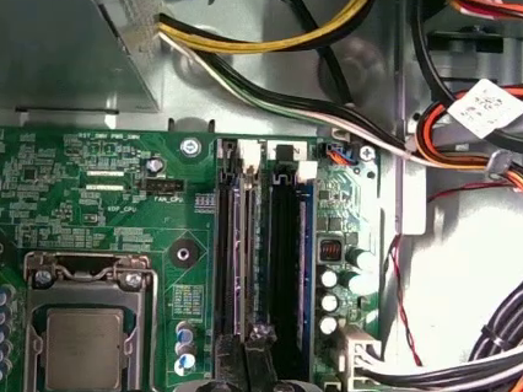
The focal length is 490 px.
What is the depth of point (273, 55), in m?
0.212
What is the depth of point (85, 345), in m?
0.189
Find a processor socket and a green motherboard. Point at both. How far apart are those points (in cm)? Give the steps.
Processor socket: pixel (85, 332), depth ~ 19.0 cm
Green motherboard: pixel (102, 194), depth ~ 19.8 cm
Offset in the image plane ~ 5.4 cm
Depth offset = 19.8 - 19.0 = 0.8 cm
Total distance = sqrt(offset in the image plane**2 + depth offset**2) = sqrt(5.4**2 + 0.8**2) = 5.5 cm
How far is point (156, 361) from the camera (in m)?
0.194
